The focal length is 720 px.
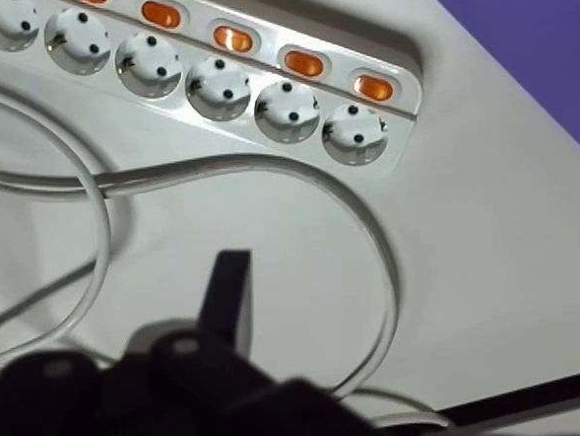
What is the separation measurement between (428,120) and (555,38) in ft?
0.297

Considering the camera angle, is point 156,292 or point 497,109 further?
point 156,292

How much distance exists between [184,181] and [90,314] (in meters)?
0.151

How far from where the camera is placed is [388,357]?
56.9cm

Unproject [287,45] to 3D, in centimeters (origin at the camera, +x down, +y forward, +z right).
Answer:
(-9.8, 41.0, -0.2)

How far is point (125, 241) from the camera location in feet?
1.734

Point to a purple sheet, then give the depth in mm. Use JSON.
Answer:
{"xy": [567, 36], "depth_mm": 424}

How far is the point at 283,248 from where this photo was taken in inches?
20.49

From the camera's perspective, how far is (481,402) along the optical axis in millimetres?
584

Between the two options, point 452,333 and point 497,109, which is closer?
point 497,109

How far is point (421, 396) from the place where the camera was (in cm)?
58.7

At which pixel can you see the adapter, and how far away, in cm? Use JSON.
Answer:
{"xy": [119, 22], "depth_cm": 40.5}

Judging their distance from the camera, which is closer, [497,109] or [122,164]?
[497,109]

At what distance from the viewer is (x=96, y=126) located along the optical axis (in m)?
0.482

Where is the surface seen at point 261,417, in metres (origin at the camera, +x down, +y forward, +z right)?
(0.025, 0.092, -0.004)

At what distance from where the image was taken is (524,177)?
18.69 inches

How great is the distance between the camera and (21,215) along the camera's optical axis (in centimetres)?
52.0

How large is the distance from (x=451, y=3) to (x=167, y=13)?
0.542 feet

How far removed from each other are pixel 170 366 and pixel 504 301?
0.455m
